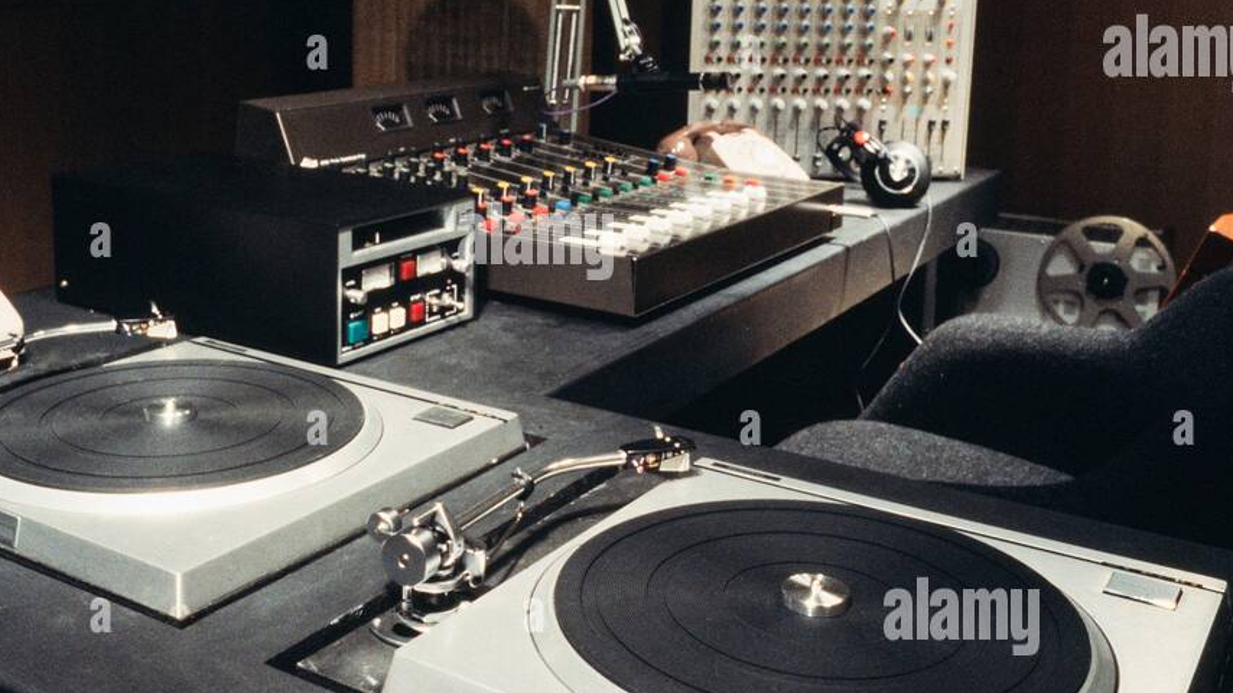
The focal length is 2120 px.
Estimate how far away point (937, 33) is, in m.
3.071
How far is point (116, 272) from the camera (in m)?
2.207
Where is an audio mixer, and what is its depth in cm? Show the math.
Pixel: (547, 191)
Edges: (243, 107), (823, 236)
Size in pixels = sqrt((823 - 243)^2 + (236 - 107)^2) = 594 px
Actual size ≈ 68.3 cm
Depth = focal length * actual size / size in pixels = 2120 * 68.3 / 594 = 243.8 cm
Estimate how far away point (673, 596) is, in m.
1.540
